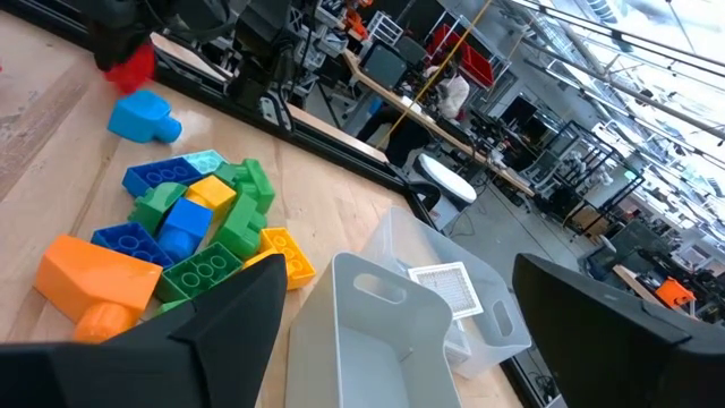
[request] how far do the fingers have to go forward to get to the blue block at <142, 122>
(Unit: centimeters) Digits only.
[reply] 28.0
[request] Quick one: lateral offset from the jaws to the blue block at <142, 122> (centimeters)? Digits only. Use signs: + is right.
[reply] -23.7
